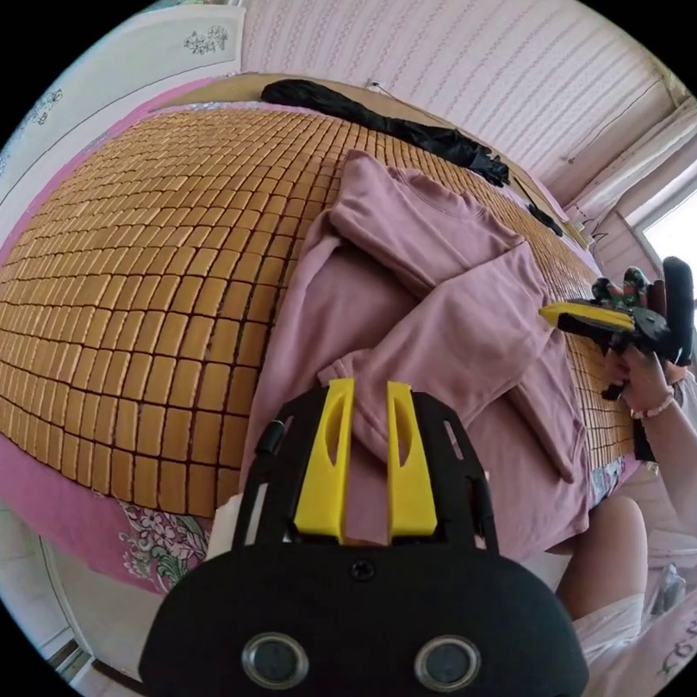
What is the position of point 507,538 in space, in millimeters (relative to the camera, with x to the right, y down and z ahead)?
(181, 216, 185)

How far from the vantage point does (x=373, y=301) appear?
0.817ft

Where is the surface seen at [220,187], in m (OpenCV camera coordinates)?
(-0.184, -0.231, 0.281)

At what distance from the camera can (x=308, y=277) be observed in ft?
0.726

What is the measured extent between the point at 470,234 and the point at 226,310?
0.415 metres

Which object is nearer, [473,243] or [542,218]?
[473,243]

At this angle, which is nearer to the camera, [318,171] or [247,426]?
[247,426]

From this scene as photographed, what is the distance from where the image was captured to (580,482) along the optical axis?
240mm

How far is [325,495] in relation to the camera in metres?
0.064

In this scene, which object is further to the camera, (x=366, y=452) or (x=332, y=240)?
(x=332, y=240)

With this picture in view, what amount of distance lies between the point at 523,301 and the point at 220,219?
453 mm

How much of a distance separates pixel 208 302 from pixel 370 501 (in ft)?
0.735

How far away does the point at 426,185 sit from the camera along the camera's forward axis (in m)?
0.379

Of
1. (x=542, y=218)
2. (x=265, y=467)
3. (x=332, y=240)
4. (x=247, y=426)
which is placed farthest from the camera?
(x=542, y=218)

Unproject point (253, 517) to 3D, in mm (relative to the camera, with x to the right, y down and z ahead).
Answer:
(-29, 48, 58)

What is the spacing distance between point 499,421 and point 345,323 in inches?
8.22

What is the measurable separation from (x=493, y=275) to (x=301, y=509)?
0.394 metres

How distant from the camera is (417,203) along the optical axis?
14.45 inches

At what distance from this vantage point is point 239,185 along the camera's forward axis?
29.0 centimetres

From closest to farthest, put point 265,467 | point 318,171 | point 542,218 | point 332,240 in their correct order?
1. point 265,467
2. point 332,240
3. point 318,171
4. point 542,218

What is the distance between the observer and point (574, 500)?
22.6 centimetres

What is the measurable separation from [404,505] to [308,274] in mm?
206

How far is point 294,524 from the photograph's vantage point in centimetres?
5.7
